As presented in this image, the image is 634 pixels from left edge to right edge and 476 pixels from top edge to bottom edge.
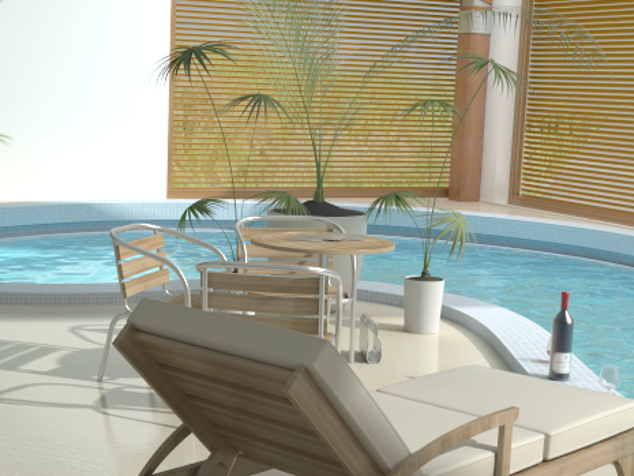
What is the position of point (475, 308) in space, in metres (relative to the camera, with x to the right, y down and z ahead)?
(1.02, 0.46, 7.80)

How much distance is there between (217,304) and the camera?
5100mm

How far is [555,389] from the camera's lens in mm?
4253

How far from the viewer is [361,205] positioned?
14.3m

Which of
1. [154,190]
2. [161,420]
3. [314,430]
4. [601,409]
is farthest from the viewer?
[154,190]

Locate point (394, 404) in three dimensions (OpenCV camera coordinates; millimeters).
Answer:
(256, 549, 3974)

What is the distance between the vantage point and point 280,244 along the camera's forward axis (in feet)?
18.5

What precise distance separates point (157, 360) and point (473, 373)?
1523 millimetres

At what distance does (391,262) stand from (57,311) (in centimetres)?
514

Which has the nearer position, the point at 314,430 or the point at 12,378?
the point at 314,430

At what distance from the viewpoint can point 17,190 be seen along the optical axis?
13.7 metres

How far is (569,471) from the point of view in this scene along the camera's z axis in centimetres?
386

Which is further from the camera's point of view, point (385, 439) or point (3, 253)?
point (3, 253)

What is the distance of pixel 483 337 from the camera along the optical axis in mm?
7267

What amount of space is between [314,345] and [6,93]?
11.4 meters

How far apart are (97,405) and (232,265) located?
3.31 ft

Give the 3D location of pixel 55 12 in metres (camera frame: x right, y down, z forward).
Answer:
(-2.96, -2.54, 13.69)

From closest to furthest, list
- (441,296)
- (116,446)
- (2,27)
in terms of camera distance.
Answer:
1. (116,446)
2. (441,296)
3. (2,27)

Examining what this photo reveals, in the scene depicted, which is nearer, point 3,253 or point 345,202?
point 3,253

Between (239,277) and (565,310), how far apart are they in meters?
1.77

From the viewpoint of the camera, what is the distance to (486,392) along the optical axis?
4168mm

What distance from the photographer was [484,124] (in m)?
16.1

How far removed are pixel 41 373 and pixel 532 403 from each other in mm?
2827
